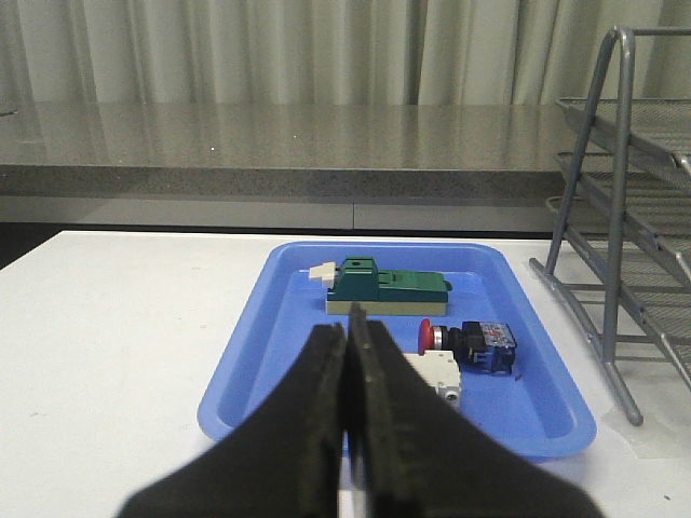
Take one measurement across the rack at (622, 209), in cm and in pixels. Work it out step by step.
Actual span ≈ 27.7 cm
Edges: (610, 29), (610, 382)
Span in the image = 382 − 29 = 353 px
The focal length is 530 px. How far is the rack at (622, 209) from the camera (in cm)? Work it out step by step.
Distance = focal length × actual span ÷ span in the image = 530 × 27.7 ÷ 353 = 41.6 cm
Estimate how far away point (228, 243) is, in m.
0.707
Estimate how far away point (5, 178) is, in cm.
72.9
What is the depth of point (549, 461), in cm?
35.3
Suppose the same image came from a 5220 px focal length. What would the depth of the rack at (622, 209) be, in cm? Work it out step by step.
Distance = focal length × actual span ÷ span in the image = 5220 × 27.7 ÷ 353 = 409.6 cm
